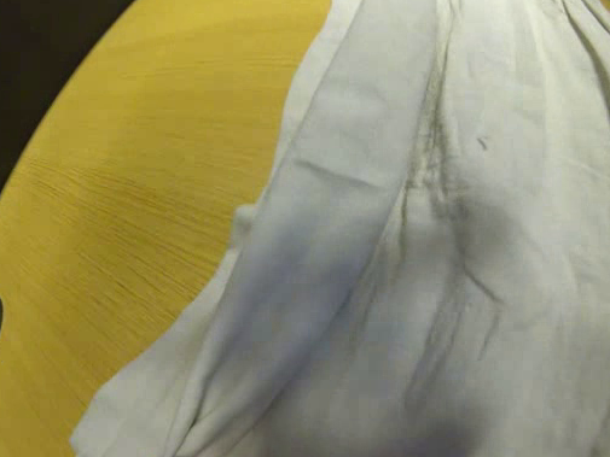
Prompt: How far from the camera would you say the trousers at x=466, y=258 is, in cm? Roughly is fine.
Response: 14 centimeters

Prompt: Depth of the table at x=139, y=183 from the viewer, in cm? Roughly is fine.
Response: 24 centimeters

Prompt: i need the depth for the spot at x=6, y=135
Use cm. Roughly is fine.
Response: 34 centimeters

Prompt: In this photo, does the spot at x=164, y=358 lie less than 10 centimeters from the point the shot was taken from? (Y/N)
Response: N

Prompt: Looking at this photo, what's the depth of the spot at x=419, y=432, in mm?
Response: 113 millimeters

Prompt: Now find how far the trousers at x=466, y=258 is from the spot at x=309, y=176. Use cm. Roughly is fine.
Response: 7 centimeters

